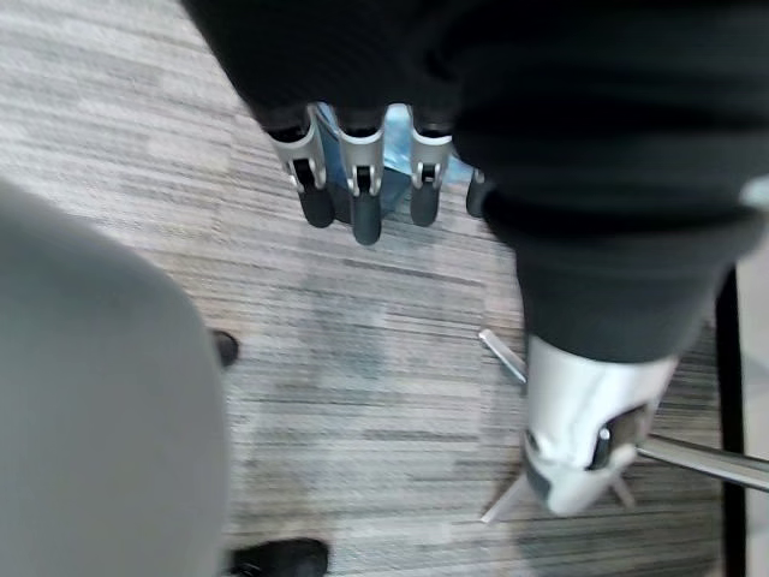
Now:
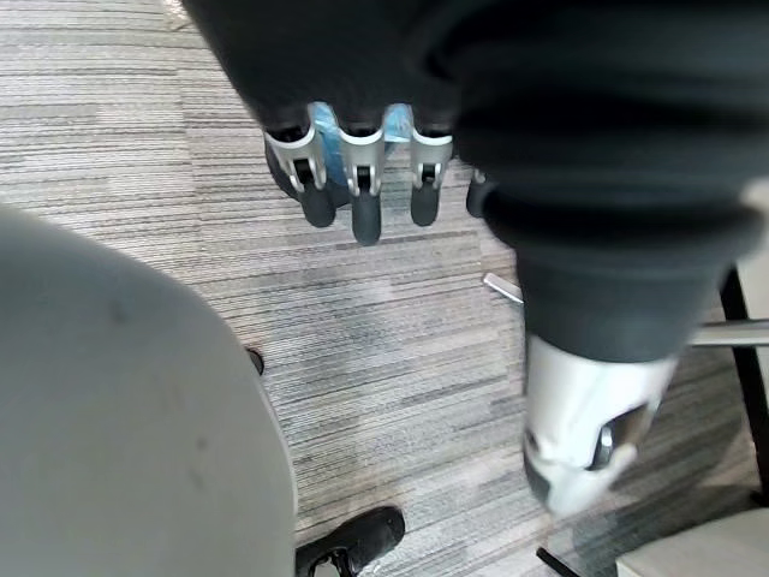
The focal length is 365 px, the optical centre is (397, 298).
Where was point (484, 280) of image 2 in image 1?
[480, 335]
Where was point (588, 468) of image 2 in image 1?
on the gripper
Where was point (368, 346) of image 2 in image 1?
[346, 366]
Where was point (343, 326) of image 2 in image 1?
[327, 339]
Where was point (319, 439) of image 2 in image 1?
[269, 446]
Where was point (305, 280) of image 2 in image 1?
[304, 284]
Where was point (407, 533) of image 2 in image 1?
[329, 573]
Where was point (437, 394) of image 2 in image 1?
[402, 436]
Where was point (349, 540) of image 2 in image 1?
[265, 562]
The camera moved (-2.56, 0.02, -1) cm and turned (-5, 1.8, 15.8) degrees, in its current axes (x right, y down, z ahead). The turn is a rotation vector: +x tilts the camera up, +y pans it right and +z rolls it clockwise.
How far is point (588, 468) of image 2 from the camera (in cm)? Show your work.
Same point in image 1: it moves with the camera, so can't triangulate
Estimated depth ≈ 7.8 cm
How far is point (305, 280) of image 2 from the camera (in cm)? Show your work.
Same point in image 1: (304, 284)
Lens distortion: small
Corrected for the turn = (304, 284) rotated by (5, -1.8, -15.8) degrees = (287, 280)
Shift in x = 287 - 305 = -18 px
Pixels from centre = 287 - 397 = -110 px
Depth = (focal length · move right - pixels from centre · move ahead) / shift = (365 · (-2.56) - (-110) · (-1)) / (-18) = (-934.4 - 110) / (-18) = -1044.4 / (-18) = 58.0 cm
